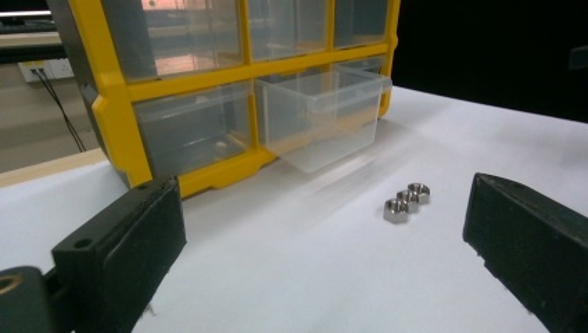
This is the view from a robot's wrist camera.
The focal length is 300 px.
- How much farther away does point (350, 77) sit than the organizer @ (207, 82)?
- The depth gap between the organizer @ (207, 82) and the farther point (350, 77) is 7.6 cm.
- Which lies at the greater depth: the nuts @ (407, 200) or point (71, 89)?
- Of the two, the nuts @ (407, 200) and point (71, 89), the farther is point (71, 89).
- How far do you reckon point (336, 129) is from the nuts @ (407, 200)?
- The distance separating point (336, 129) and the nuts @ (407, 200) is roughly 9.7 cm.
- the depth at point (139, 118)?
- Looking through the camera, point (139, 118) is about 24.5 cm away.
